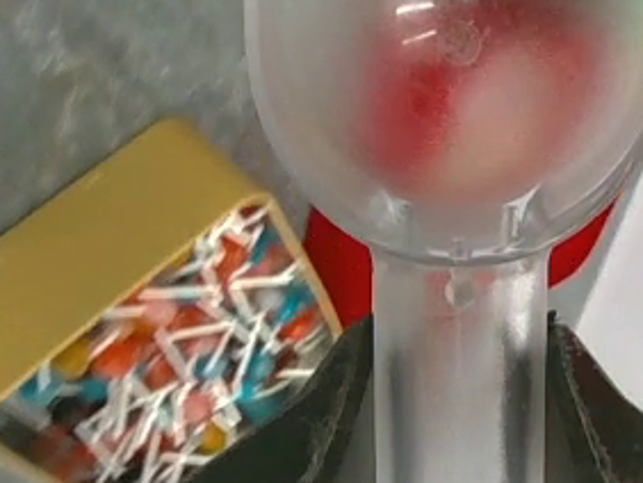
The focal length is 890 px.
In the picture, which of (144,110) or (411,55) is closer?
(411,55)

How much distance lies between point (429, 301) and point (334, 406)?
0.019m

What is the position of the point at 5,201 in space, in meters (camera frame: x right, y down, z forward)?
(-0.099, -0.013, 0.303)

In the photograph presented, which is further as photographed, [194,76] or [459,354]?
[194,76]

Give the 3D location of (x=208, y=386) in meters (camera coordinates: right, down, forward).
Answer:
(-0.046, 0.061, 0.396)

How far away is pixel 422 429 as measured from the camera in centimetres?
12.3

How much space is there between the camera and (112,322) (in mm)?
347

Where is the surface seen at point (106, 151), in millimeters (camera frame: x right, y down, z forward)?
(-71, -31, 316)

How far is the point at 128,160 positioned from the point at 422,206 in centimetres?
21.7

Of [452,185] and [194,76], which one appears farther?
[194,76]

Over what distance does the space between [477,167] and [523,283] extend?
0.059 ft

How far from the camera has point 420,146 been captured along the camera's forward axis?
0.109 meters

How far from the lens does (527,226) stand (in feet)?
0.361

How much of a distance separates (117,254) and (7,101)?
5.5 cm

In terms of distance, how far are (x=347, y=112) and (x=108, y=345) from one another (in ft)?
0.854

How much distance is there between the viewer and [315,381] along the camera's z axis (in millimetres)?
126

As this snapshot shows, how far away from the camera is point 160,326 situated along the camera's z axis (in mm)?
362

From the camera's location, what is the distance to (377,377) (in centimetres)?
12.3

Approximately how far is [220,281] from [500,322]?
0.831 feet

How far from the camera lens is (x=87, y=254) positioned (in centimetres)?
29.6

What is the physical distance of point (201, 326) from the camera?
0.375 metres
